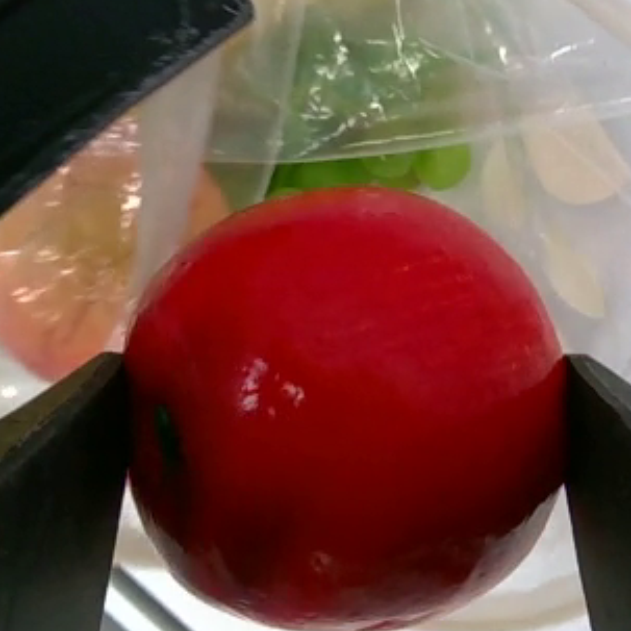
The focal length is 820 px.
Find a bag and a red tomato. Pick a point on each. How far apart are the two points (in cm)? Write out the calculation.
Bag: pixel (450, 46), depth ≈ 25.7 cm
Red tomato: pixel (344, 363), depth ≈ 10.8 cm
Offset across the image ≈ 8.6 cm
Depth offset = 25.7 - 10.8 = 14.9 cm
Total distance = √(offset across the image² + depth offset²) = √(8.6² + 14.9²) = 17.2 cm
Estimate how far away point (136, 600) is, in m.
0.293
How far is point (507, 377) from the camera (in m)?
0.115
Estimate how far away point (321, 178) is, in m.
0.239
